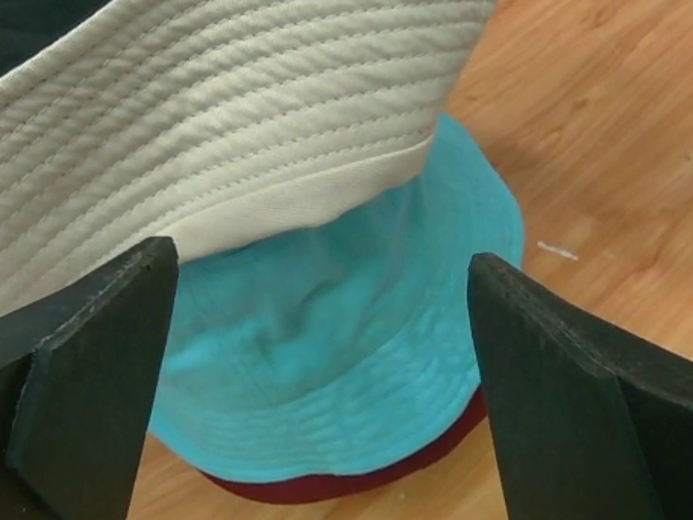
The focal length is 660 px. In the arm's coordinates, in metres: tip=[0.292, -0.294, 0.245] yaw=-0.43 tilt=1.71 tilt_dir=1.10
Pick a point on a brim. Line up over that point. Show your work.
Brim: pixel (378, 413)
Spot straight below the gripper: below the picture
Gap right in the picture ≈ -0.023 m
Gap up in the picture ≈ 0.033 m
Picture right, in the arm's axes = (cos(yaw), sin(yaw)) = (cos(-0.43), sin(-0.43)) = (0.909, -0.417)
Picture up, in the arm's axes = (-sin(yaw), cos(yaw)) = (0.417, 0.909)
Move = gap right * picture right + gap up * picture up = -0.023 * (0.909, -0.417) + 0.033 * (0.417, 0.909) = (-0.007, 0.040) m
Target = tip + move = (0.292, -0.294) + (-0.007, 0.040) = (0.285, -0.254) m
Length of the move = sqrt((-0.007)^2 + 0.040^2) = 0.041 m
Lined up already (within 0.02 m)? 0.041 >= 0.02, so no
